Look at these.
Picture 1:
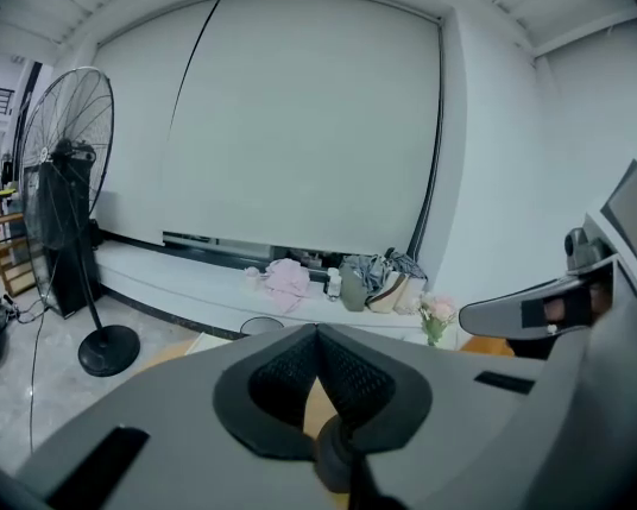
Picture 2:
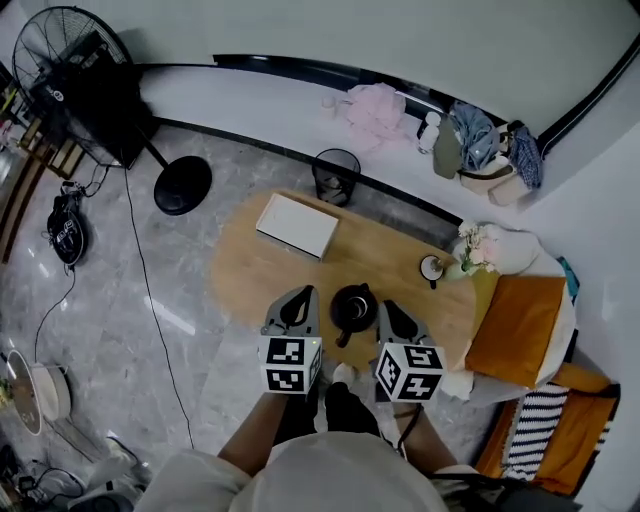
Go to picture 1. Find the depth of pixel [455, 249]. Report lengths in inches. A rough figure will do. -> ~32 inches
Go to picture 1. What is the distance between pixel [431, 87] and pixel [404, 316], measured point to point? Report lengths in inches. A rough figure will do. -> ~54 inches
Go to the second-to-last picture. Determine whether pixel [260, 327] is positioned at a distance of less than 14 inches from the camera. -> No
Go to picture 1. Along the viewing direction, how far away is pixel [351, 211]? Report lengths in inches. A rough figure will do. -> ~37 inches
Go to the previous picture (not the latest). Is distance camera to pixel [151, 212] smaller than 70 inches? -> Yes
